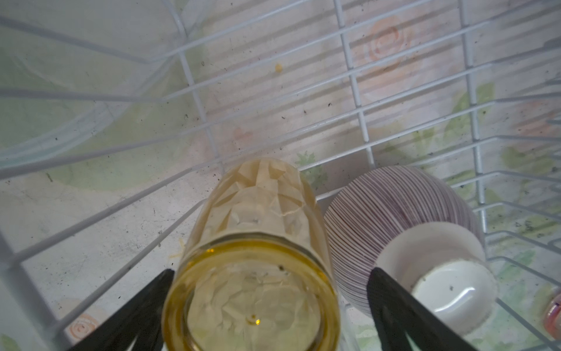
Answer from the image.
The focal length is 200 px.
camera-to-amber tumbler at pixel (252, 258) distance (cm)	6.2
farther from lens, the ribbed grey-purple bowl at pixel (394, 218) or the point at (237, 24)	point at (237, 24)
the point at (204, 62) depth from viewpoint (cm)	15.7
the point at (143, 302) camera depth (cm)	7.4
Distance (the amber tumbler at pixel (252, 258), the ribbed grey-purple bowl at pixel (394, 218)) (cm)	9.5
